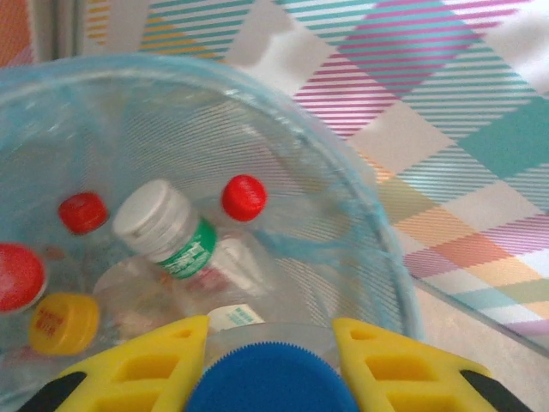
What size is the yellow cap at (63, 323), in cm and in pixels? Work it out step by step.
Physical size ≈ 2.9 cm
Opposite edges: (62, 354), (66, 293)
Apparent size = √((66 − 62)² + (354 − 293)²) = 61 px
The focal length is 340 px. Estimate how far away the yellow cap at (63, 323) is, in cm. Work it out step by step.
Distance = focal length × physical size ÷ apparent size = 340 × 2.9 ÷ 61 = 16.2 cm
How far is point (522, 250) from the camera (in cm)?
51.1
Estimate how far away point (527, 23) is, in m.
0.266
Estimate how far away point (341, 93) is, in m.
0.366
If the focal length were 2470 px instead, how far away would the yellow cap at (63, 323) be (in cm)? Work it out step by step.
Distance = focal length × physical size ÷ apparent size = 2470 × 2.9 ÷ 61 = 117.4 cm
